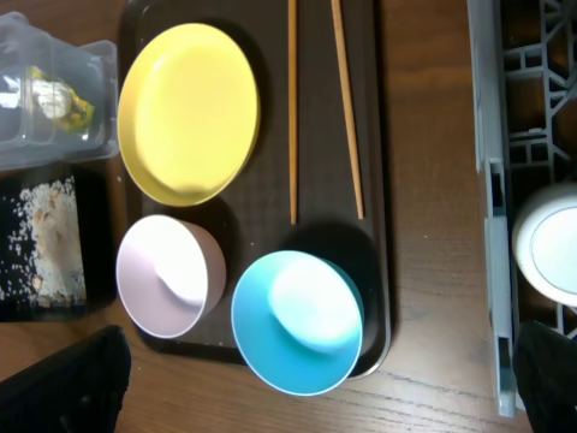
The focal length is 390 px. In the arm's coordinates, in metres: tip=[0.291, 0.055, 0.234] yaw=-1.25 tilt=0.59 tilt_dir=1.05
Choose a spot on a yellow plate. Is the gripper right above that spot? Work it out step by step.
Yellow plate: pixel (188, 113)
Spot straight below the gripper: (437, 259)
Error right in the picture ≈ -0.251 m
Error up in the picture ≈ 0.141 m
Picture right, in the arm's axes = (cos(yaw), sin(yaw)) = (cos(-1.25), sin(-1.25)) = (0.315, -0.949)
Picture up, in the arm's axes = (-sin(yaw), cos(yaw)) = (0.949, 0.315)
Move = error right * picture right + error up * picture up = -0.251 * (0.315, -0.949) + 0.141 * (0.949, 0.315) = (0.055, 0.283) m
Goal = tip + move = (0.291, 0.055) + (0.055, 0.283) = (0.346, 0.338) m
Length of the move = sqrt(0.055^2 + 0.283^2) = 0.288 m
Lined up (within 0.02 m)? 0.288 >= 0.02, so no
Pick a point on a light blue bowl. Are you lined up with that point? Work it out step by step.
Light blue bowl: pixel (302, 367)
Spot straight below the gripper: (437, 259)
Error right in the picture ≈ -0.112 m
Error up in the picture ≈ -0.101 m
Picture right, in the arm's axes = (cos(yaw), sin(yaw)) = (cos(-1.25), sin(-1.25)) = (0.315, -0.949)
Picture up, in the arm's axes = (-sin(yaw), cos(yaw)) = (0.949, 0.315)
Move = error right * picture right + error up * picture up = -0.112 * (0.315, -0.949) + (-0.101) * (0.949, 0.315) = (-0.131, 0.074) m
Goal = tip + move = (0.291, 0.055) + (-0.131, 0.074) = (0.160, 0.129) m
Length of the move = sqrt((-0.131)^2 + 0.074^2) = 0.150 m
Lined up (within 0.02 m)? 0.150 >= 0.02, so no
